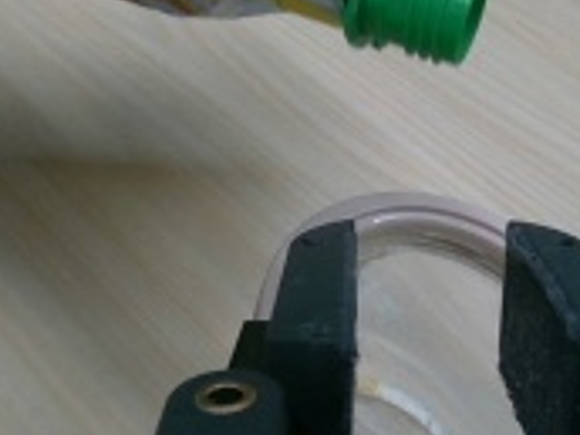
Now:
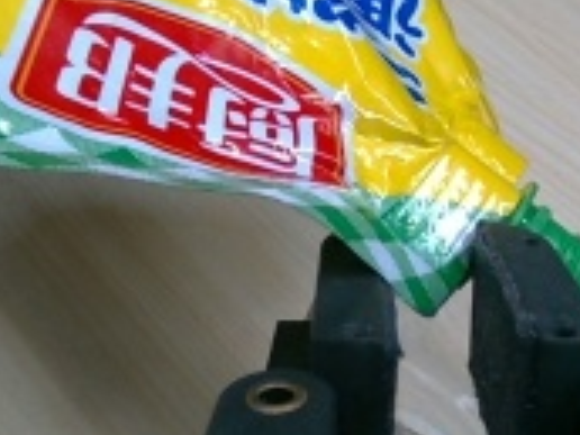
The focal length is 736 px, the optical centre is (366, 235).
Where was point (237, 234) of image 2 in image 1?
[225, 231]
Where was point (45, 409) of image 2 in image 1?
[51, 402]
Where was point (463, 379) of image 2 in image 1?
[443, 354]
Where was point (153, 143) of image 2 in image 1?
moved
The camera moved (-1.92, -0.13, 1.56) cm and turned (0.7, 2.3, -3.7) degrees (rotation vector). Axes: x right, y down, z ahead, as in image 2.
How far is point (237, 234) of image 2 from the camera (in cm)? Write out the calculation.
Match in image 1: (225, 231)
Lens distortion: small
With the camera's turn undone = (225, 231) rotated by (-0.7, -2.3, 3.7) degrees = (194, 230)
Shift in x = 194 − 237 = -43 px
Pixels from centre = 194 − 366 = -172 px
Depth = (focal length × move right − pixels from centre × move ahead) ÷ shift = (736 × (-1.92) − (-172) × 1.56) ÷ (-43) = (-1413.12 − (-268.32)) ÷ (-43) = -1144.8 ÷ (-43) = 26.6 cm
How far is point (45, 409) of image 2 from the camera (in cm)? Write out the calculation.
Match in image 1: (51, 402)
Lens distortion: small
With the camera's turn undone = (51, 402) rotated by (-0.7, -2.3, 3.7) degrees = (4, 393)
Shift in x = 4 − 45 = -41 px
Pixels from centre = 4 − 366 = -362 px
Depth = (focal length × move right − pixels from centre × move ahead) ÷ shift = (736 × (-1.92) − (-362) × 1.56) ÷ (-41) = (-1413.12 − (-564.72)) ÷ (-41) = -848.4 ÷ (-41) = 20.7 cm
